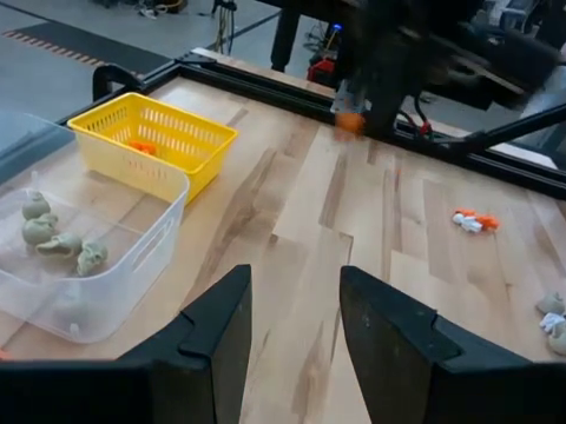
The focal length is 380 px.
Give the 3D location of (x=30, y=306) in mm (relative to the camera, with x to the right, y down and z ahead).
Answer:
(-171, 64, 246)

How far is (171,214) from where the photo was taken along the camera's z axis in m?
0.29

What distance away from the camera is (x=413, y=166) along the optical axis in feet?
2.00

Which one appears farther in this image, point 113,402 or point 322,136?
point 322,136

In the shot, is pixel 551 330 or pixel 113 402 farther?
pixel 551 330

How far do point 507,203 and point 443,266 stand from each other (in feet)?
0.77

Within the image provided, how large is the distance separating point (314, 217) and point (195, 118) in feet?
0.61

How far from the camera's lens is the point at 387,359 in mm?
76

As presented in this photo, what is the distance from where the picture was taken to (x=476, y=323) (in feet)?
1.24

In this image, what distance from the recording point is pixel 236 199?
44.1cm

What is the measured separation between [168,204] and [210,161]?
6.6cm

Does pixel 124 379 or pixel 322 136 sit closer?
pixel 124 379

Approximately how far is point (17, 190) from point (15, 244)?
0.08 meters

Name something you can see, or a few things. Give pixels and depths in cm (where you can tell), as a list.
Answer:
- yellow basket (157, 138): 47.7 cm
- clear bin (24, 236)

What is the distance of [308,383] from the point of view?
0.944ft

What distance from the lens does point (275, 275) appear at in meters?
0.36

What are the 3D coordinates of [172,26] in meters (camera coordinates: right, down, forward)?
(-1.088, -1.827, 3.699)

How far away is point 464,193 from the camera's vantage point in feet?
1.91
